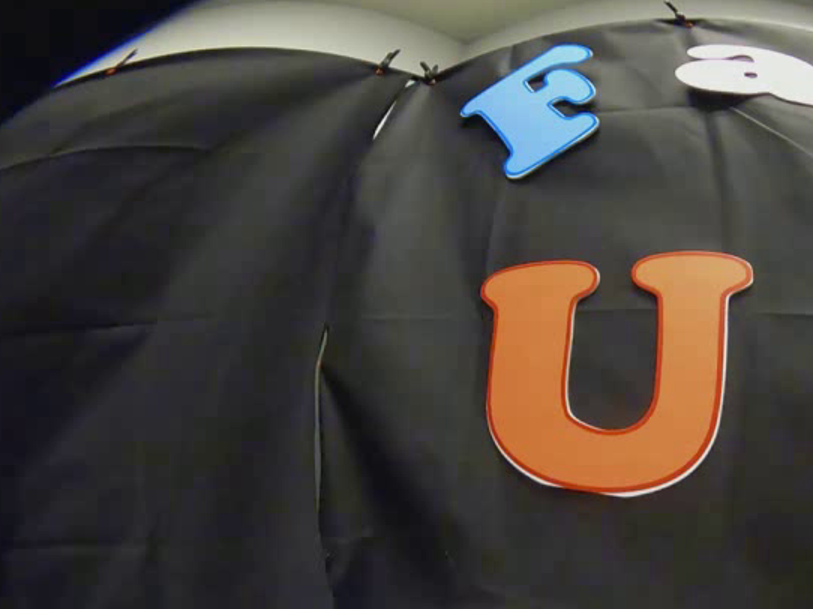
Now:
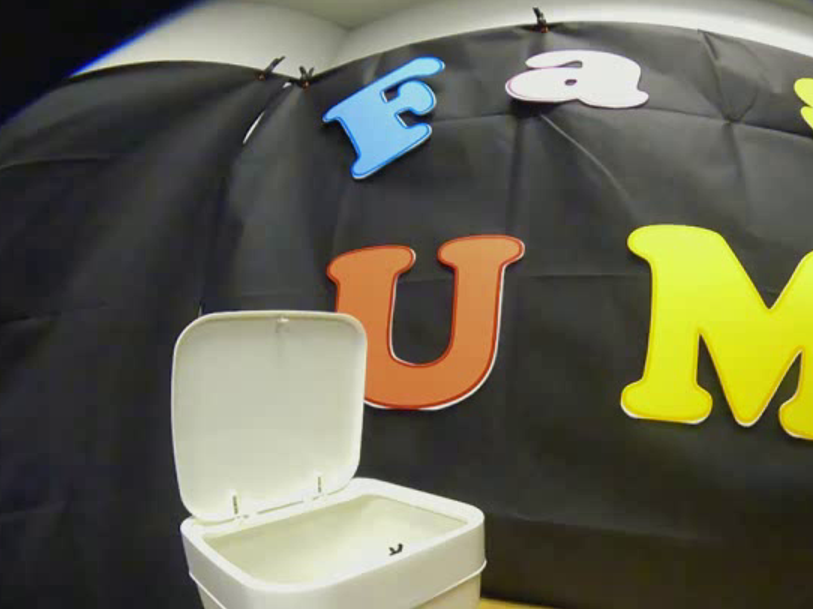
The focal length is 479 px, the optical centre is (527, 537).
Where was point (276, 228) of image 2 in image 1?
[418, 240]
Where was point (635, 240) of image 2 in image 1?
out of view
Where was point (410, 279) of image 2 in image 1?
[593, 308]
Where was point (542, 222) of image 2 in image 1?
[770, 239]
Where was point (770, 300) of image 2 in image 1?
out of view
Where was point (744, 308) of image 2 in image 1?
out of view
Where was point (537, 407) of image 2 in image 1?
[775, 506]
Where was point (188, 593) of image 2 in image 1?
out of view
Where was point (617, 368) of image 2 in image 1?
out of view
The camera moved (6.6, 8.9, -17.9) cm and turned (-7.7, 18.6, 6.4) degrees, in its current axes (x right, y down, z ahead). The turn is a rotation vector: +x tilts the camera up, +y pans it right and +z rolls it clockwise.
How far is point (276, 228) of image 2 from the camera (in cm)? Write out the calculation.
Match in image 1: (418, 240)
Lens distortion: too large to triangulate
Depth by eye ≈ 56.2 cm
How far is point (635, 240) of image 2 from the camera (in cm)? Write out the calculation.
Match in image 1: out of view, so can't triangulate
Depth by eye ≈ 48.9 cm
